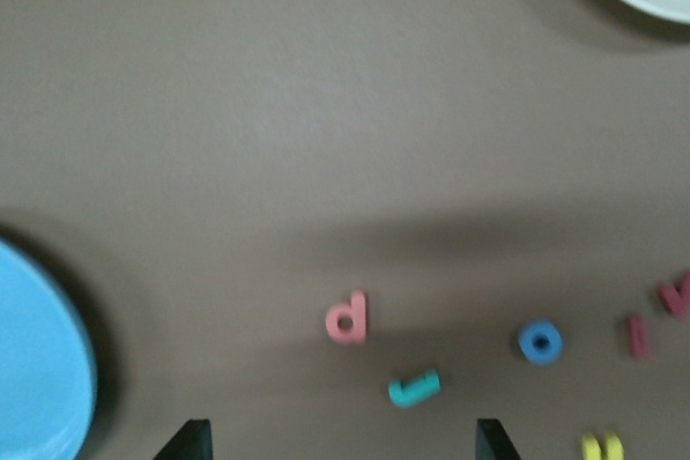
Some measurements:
**Question:** Robot, is the blue plate @ (47,363) under 500 millimetres from your finger tips?
**Answer:** yes

